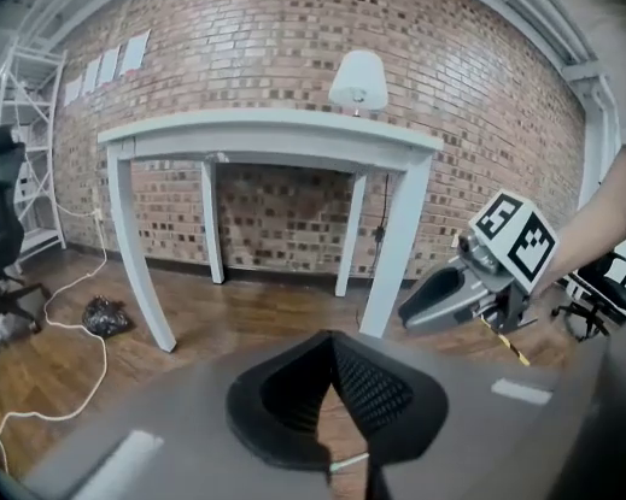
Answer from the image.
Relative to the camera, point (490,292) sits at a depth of 5.5 in.
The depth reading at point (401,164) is 12.2 in.
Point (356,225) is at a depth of 34.1 in.
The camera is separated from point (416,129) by 29.6 in.
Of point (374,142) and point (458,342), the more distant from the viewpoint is point (458,342).
